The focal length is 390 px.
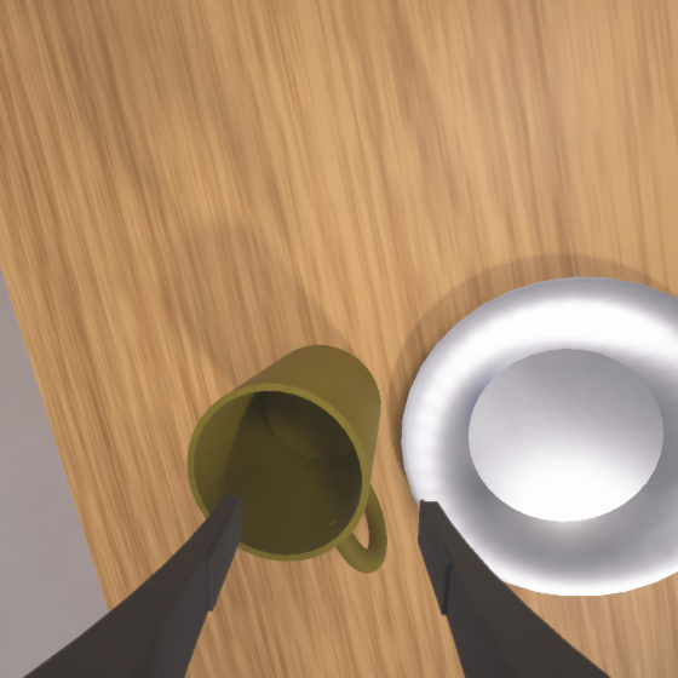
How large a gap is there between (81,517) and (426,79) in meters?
0.38

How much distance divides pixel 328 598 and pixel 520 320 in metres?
0.23

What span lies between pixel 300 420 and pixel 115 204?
185 millimetres

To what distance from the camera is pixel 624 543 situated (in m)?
0.23

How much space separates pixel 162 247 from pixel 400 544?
0.25m

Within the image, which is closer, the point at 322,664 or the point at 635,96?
the point at 635,96

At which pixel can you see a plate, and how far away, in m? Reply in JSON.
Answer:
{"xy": [556, 435], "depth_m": 0.230}

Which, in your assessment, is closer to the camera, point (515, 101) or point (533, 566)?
point (515, 101)

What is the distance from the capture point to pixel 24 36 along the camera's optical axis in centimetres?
24.8

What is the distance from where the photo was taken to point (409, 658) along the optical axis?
0.27m

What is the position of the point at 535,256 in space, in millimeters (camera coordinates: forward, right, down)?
(222, 111, -47)

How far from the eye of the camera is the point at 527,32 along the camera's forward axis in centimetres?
20.6

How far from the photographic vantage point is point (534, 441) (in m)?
0.23

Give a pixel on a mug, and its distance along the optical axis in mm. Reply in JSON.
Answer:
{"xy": [296, 458], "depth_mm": 251}

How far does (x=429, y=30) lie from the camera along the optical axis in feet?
0.70

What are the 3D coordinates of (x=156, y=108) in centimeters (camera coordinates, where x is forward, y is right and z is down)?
(24.2, -11.2, -14.2)

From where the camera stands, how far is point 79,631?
454 mm

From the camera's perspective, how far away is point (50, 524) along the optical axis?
0.45m
